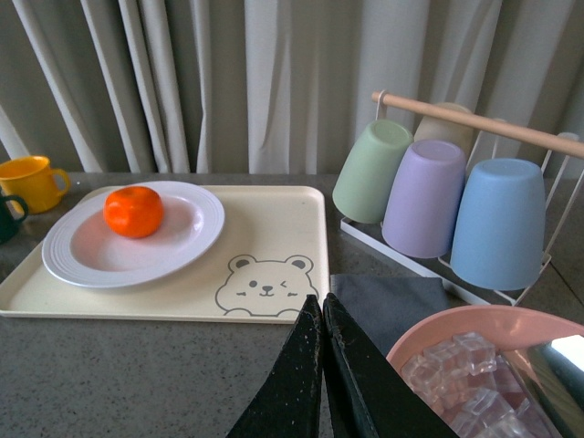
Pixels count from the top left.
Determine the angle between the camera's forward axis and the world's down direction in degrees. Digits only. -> 56
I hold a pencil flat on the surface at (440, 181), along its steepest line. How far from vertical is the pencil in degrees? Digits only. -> 8
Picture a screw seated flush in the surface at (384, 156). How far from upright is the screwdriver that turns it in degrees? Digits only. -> 80
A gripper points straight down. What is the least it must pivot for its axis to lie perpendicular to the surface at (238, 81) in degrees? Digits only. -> 87
